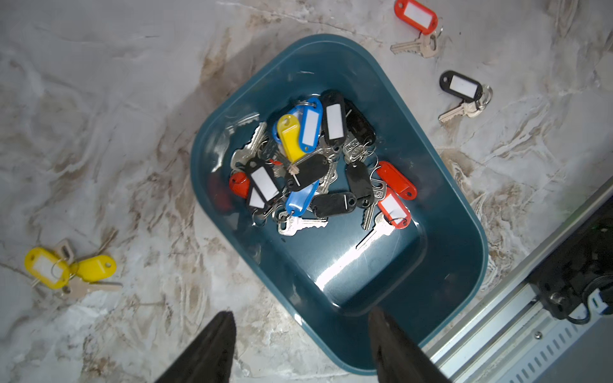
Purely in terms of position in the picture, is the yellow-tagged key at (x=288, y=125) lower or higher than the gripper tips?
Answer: Higher.
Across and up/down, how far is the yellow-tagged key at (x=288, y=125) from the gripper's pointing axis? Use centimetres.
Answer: 1.4 cm to the left, 5.5 cm up.
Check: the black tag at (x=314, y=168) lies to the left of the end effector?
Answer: No.
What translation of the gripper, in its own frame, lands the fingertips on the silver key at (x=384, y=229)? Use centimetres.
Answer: 8.9 cm to the right, 4.7 cm down, 13.6 cm forward.
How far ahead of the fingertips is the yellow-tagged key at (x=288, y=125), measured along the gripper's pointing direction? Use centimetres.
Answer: 14.5 cm.
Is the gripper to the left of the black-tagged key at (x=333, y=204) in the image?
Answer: Yes.
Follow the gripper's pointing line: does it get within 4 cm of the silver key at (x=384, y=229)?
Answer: No.
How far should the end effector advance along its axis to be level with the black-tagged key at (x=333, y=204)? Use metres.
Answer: 0.135 m.
